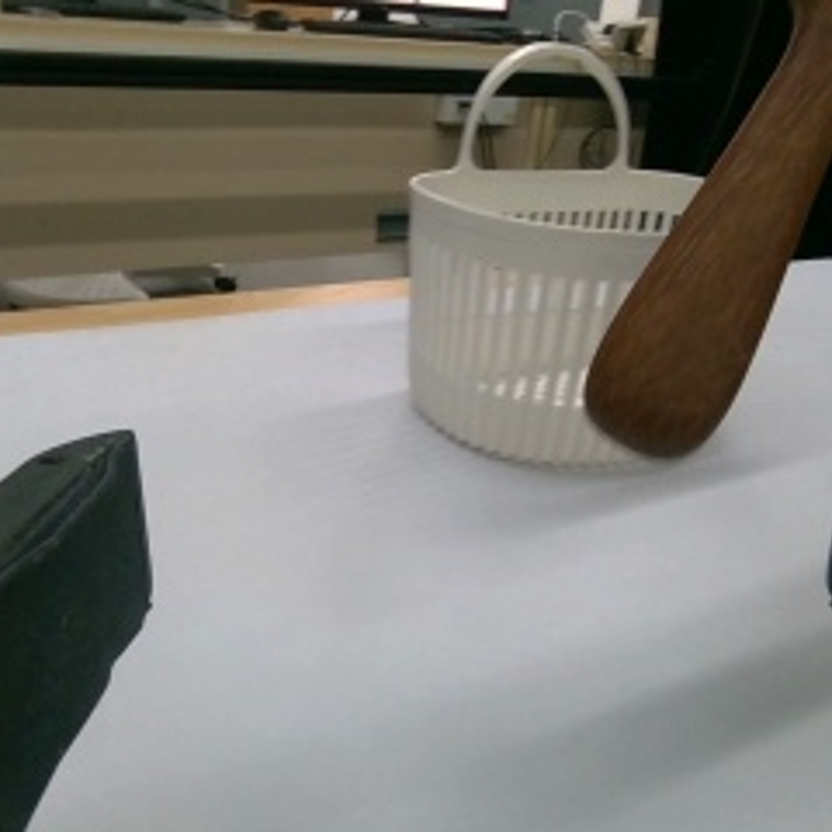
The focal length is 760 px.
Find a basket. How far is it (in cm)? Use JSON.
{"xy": [535, 240], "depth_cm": 26.7}
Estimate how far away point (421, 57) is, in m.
1.367
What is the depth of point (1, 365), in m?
0.367
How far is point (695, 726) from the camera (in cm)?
20.0
